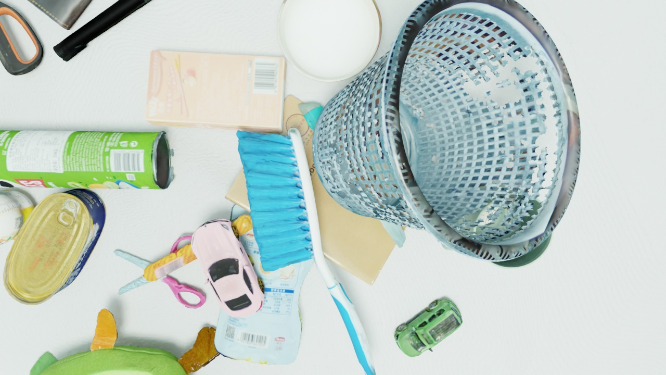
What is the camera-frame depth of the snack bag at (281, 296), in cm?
59.2
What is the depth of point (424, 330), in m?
0.587
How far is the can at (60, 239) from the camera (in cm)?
58.1
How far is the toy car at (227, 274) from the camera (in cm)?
54.9
